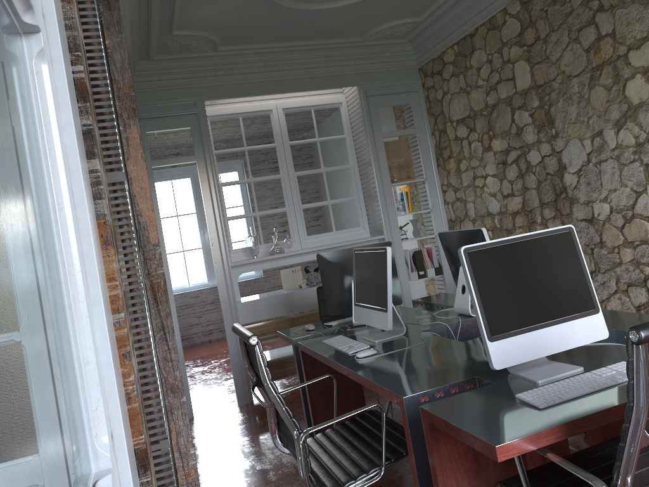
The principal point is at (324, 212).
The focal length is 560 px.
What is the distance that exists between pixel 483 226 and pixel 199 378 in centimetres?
341

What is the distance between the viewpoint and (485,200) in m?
4.90

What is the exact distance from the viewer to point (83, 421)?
0.49m

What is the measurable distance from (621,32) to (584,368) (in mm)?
2314

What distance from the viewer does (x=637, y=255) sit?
3481 millimetres

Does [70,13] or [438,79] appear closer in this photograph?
[70,13]

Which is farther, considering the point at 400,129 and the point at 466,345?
the point at 400,129

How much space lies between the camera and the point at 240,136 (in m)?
5.38

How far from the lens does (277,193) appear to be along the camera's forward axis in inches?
214

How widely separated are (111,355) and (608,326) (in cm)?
236

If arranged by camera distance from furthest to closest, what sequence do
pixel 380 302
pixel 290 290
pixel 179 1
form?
pixel 290 290 > pixel 179 1 > pixel 380 302

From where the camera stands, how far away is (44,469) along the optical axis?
1.04ft

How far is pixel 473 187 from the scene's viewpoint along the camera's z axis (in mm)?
5043

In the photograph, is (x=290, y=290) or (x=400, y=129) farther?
(x=400, y=129)

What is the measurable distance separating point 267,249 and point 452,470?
3686 millimetres

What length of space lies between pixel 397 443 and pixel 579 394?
80cm

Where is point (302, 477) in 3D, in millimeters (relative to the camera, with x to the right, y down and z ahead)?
(-78, 953, 2014)

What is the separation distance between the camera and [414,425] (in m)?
1.95

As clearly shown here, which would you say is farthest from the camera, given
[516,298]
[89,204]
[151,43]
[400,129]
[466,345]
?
[400,129]

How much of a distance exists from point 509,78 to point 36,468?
4512 millimetres

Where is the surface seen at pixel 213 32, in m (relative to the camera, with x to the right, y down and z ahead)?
(-0.86, -1.38, 4.32)

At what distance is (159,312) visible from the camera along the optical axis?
1.93 metres

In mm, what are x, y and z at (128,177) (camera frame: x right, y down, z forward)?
(-676, -118, 1941)
